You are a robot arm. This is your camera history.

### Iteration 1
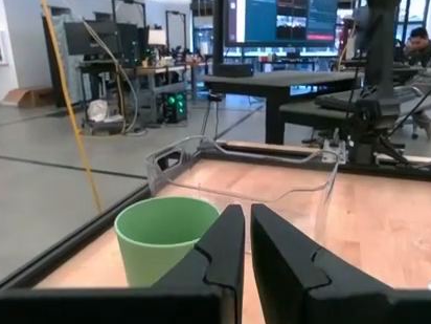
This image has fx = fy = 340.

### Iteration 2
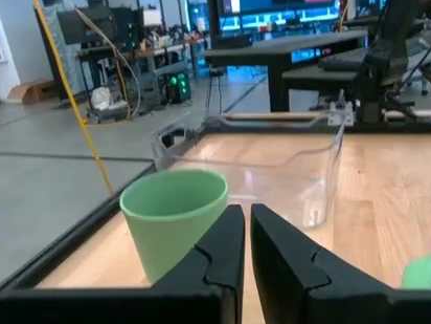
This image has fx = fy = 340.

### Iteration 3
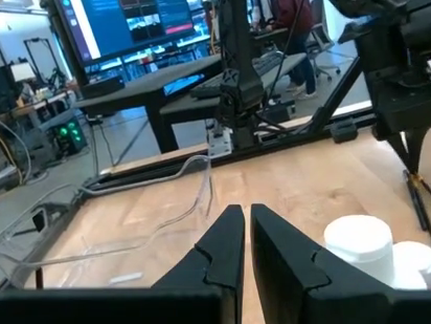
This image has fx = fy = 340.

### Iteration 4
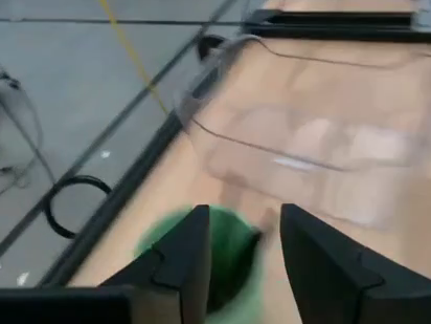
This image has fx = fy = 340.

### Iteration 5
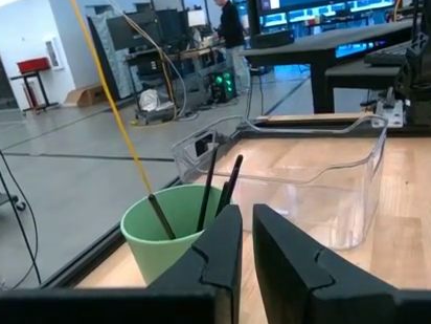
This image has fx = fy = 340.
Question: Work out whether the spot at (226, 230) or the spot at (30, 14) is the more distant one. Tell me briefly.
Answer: It's the spot at (30, 14).

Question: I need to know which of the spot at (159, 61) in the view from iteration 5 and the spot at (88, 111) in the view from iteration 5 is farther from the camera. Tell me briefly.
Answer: The spot at (88, 111) in the view from iteration 5 is more distant.

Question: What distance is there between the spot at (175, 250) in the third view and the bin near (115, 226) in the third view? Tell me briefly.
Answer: Roughly 0.16m in a straight line.

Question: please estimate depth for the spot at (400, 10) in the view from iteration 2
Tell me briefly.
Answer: Close to 0.59m.

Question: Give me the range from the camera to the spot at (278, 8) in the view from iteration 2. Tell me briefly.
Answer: About 1.32m.

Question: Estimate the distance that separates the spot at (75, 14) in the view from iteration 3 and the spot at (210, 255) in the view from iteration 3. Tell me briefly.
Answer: Just about 1.20m.

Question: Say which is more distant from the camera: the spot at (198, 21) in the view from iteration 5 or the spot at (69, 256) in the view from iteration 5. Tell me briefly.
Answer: The spot at (198, 21) in the view from iteration 5 is deeper.

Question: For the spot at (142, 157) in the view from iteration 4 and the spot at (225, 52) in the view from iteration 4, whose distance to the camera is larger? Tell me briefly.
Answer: The spot at (225, 52) in the view from iteration 4 is further.

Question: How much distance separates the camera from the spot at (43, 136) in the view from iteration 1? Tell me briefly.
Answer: It's about 4.37m away.

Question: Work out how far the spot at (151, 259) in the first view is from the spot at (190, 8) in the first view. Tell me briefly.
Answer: It comes to 5.98m.

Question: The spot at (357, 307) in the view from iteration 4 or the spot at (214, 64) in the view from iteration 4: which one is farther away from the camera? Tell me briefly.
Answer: The spot at (214, 64) in the view from iteration 4 is further away.

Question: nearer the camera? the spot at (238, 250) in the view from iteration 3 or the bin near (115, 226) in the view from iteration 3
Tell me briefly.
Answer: It's the spot at (238, 250) in the view from iteration 3.

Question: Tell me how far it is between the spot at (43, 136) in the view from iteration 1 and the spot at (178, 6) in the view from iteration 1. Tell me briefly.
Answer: Looks like 3.07m.

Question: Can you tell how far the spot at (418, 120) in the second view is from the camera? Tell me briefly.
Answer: About 0.67m from the camera.

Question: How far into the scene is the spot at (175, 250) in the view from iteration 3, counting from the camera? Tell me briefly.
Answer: It's roughly 0.46m from the lens.

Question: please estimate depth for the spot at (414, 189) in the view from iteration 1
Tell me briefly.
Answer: That's 0.63m.

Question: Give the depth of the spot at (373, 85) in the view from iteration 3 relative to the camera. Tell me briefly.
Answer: That's 0.43m.

